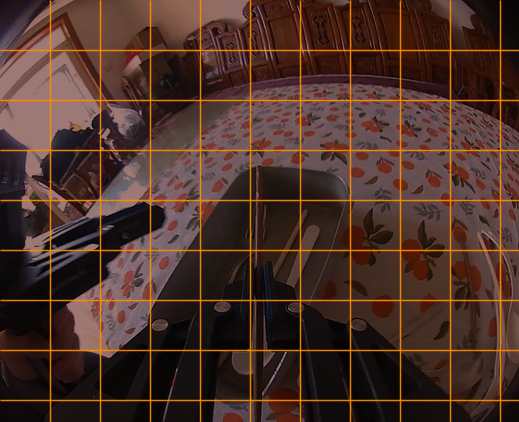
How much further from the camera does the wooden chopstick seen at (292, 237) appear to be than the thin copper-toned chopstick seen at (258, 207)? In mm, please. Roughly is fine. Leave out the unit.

48

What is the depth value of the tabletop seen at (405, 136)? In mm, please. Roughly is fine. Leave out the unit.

246

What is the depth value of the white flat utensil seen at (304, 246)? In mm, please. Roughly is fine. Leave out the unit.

192

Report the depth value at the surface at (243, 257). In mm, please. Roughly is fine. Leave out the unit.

215

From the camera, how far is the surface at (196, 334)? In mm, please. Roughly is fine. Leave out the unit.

62

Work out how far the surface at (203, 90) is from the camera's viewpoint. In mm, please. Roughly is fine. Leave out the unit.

1490

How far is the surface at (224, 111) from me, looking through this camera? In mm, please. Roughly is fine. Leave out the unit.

568

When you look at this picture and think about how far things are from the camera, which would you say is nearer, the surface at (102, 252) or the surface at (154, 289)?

surface at (102, 252)

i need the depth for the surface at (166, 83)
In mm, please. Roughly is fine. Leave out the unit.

1296

